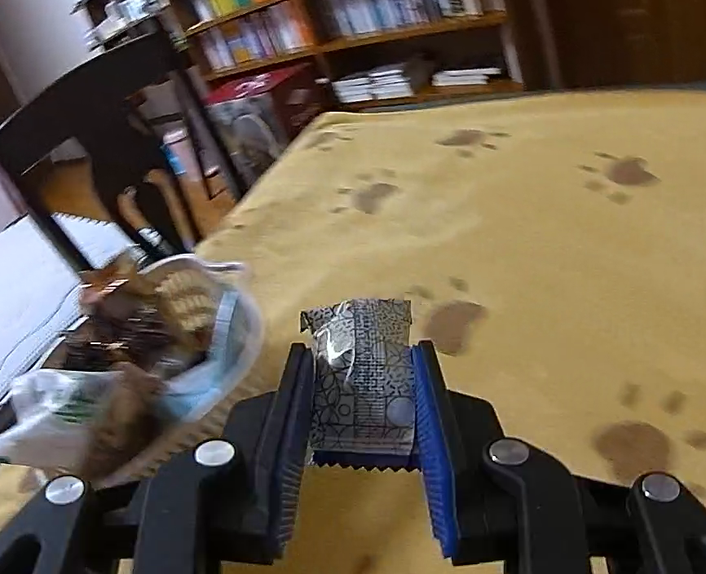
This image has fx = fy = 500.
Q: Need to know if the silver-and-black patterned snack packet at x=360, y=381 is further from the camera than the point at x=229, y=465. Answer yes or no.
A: yes
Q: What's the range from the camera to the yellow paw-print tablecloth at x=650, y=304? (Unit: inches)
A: 10.3 inches
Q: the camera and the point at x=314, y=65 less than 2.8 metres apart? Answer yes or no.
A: yes
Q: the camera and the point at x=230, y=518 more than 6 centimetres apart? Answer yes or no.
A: yes
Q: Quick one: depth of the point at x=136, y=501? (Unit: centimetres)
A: 7.5 centimetres
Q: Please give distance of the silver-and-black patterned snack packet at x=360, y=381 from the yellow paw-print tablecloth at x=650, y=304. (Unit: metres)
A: 0.224 metres
